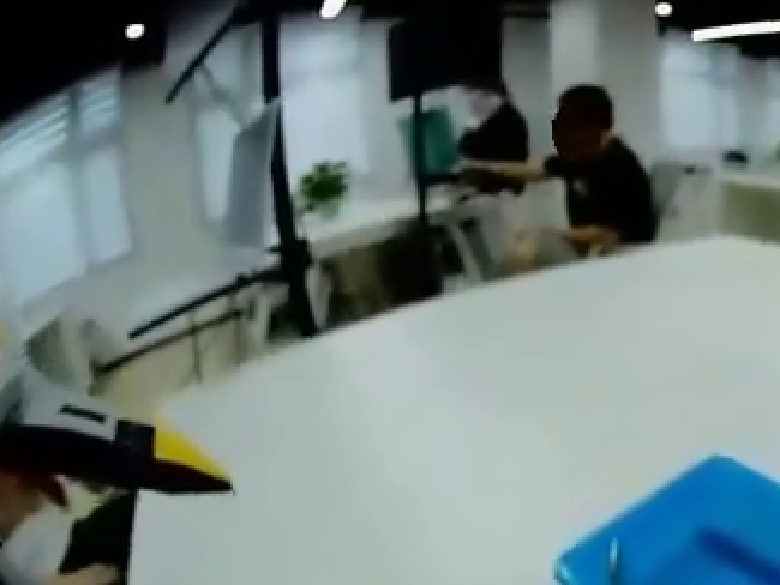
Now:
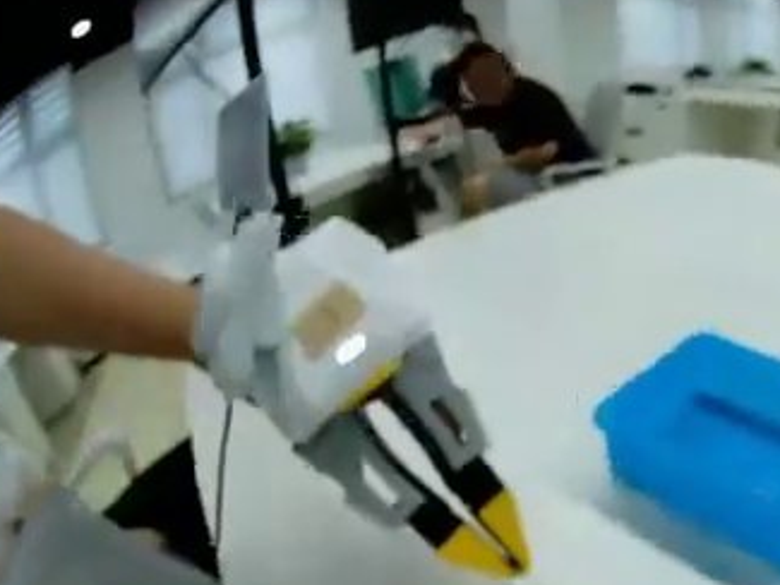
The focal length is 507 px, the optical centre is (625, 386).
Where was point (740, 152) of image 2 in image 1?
[775, 237]
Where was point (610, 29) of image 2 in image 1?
[651, 107]
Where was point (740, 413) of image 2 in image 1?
[760, 563]
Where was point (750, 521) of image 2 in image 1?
out of view
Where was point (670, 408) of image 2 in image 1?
[671, 553]
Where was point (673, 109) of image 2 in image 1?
[709, 190]
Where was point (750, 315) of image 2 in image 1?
[779, 428]
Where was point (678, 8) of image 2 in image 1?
[717, 90]
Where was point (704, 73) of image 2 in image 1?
[741, 158]
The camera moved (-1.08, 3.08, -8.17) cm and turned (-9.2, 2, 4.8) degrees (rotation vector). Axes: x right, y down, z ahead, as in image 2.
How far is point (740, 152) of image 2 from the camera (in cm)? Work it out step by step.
Same point in image 1: (775, 237)
Lens distortion: too large to triangulate
Depth ≈ 349.6 cm
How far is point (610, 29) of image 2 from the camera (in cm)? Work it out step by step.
Same point in image 1: (651, 107)
Lens distortion: too large to triangulate
Depth ≈ 329.8 cm
